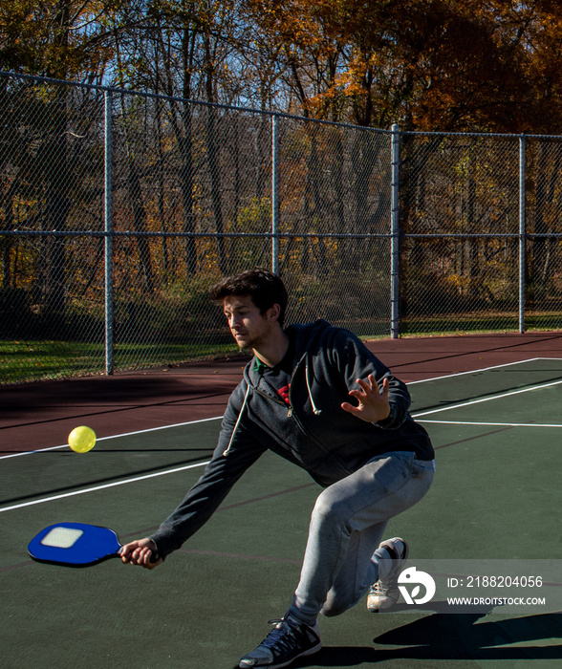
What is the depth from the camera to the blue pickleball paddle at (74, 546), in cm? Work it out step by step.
Edge pixels: (29, 542), (121, 547)
Physical span across the line of sight ≈ 34.2 cm
Span in the image = √((121 - 29)² + (547 - 542)²) = 92 px
Focal length ≈ 860 px
Depth = focal length × physical span / span in the image = 860 × 34.2 / 92 = 319.7 cm
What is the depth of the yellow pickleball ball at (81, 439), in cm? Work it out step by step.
Edge pixels: (67, 440), (96, 439)
Physical span across the line of sight ≈ 15.6 cm
Span in the image = √((96 - 67)² + (440 - 439)²) = 29 px
Depth = focal length × physical span / span in the image = 860 × 15.6 / 29 = 462.6 cm
